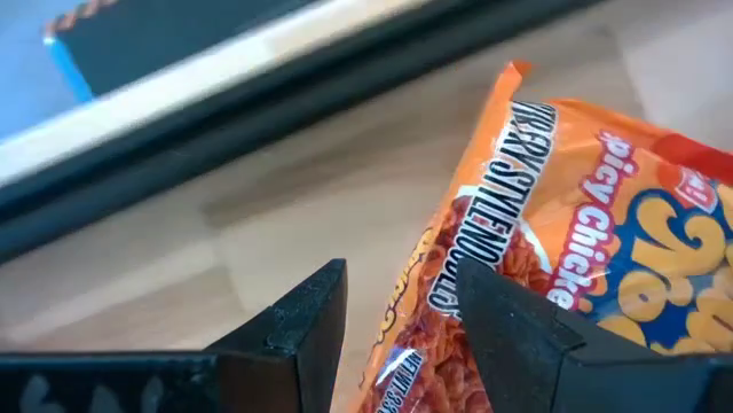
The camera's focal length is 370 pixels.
### Tell me the distance from the camera to the red Maruchan packet. Use metres. Leave out the unit.
0.106

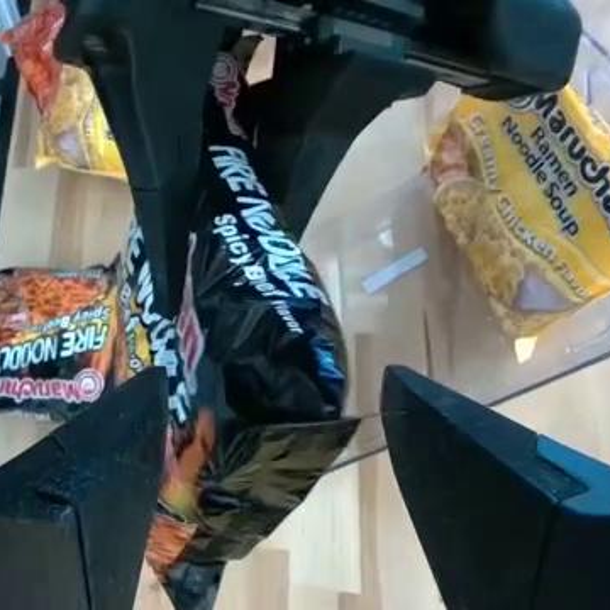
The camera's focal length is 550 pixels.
### Tell me the distance from the camera to the yellow Maruchan Creamy Chicken packet @ x=561, y=212. Use metres. Leave out the unit.
0.260

